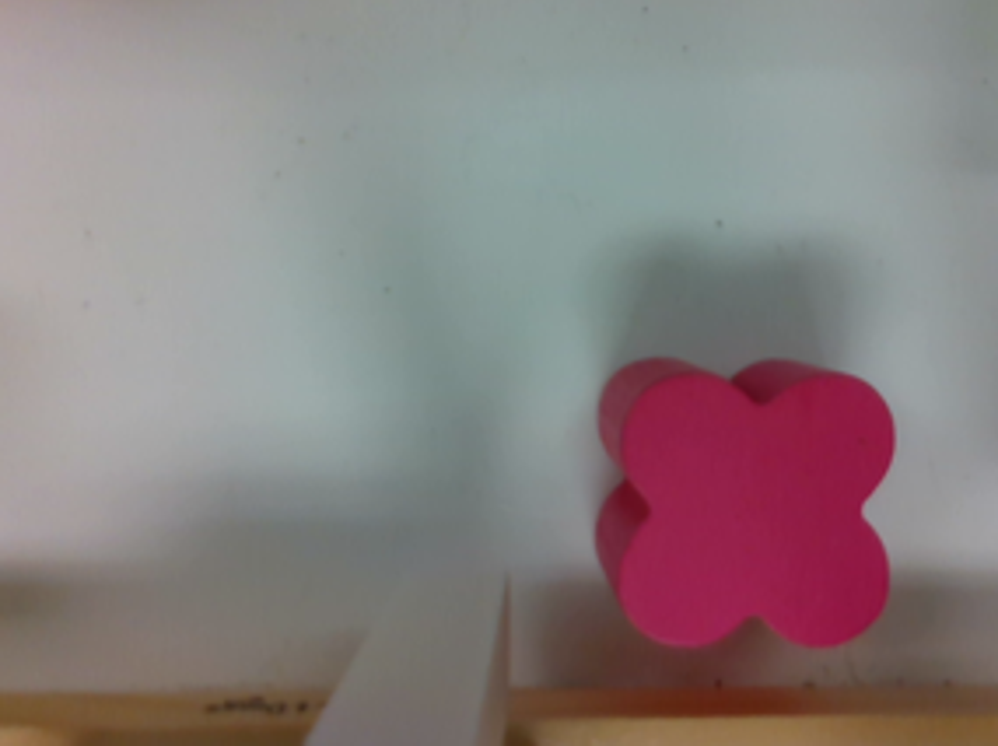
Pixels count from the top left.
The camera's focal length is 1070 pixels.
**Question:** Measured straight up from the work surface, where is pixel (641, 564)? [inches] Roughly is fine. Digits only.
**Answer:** 1

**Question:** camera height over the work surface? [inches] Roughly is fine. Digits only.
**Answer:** 7

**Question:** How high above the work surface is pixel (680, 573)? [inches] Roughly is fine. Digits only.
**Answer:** 1

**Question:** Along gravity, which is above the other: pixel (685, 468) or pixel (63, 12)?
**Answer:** pixel (685, 468)

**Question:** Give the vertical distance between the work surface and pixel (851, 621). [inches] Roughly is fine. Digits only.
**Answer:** 1

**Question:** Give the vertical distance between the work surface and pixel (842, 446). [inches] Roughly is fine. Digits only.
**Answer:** 1

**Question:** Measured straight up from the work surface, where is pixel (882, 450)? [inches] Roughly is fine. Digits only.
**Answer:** 1

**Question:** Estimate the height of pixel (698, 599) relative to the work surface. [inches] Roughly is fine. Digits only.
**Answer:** 1

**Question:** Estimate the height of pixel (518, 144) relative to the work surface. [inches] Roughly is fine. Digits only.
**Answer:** 0

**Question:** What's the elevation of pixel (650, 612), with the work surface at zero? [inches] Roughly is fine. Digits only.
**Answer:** 1

